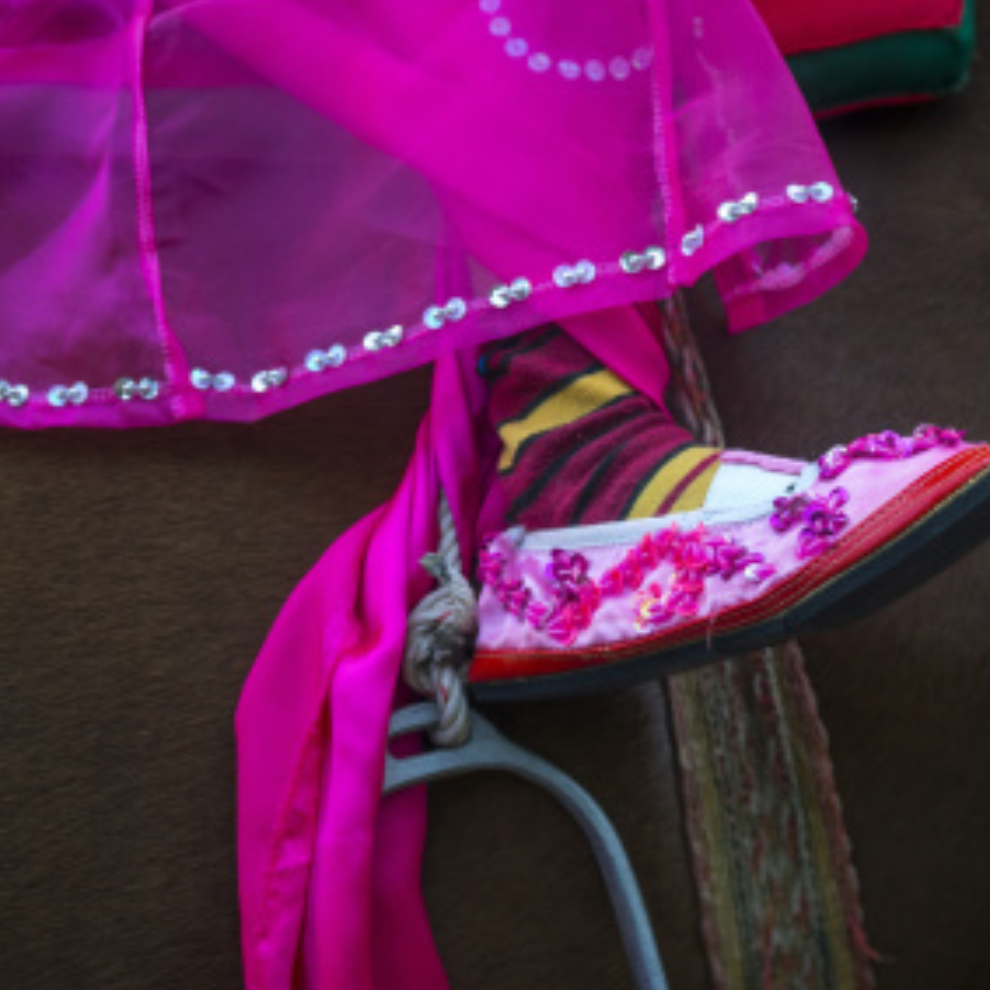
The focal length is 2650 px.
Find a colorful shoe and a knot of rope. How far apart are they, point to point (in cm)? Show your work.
Colorful shoe: pixel (736, 561), depth: about 96.2 cm
Knot of rope: pixel (442, 634), depth: about 102.5 cm
Offset across the image: about 11.6 cm
Depth offset = 102.5 - 96.2 = 6.3 cm
Straight-line distance = sqrt(offset across the image^2 + depth offset^2) = sqrt(11.6^2 + 6.3^2) = 13.2 cm
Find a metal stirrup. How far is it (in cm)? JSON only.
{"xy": [620, 904], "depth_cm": 102.4}
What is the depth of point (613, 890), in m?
1.026
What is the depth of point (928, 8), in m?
1.126
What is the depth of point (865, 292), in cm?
113.9
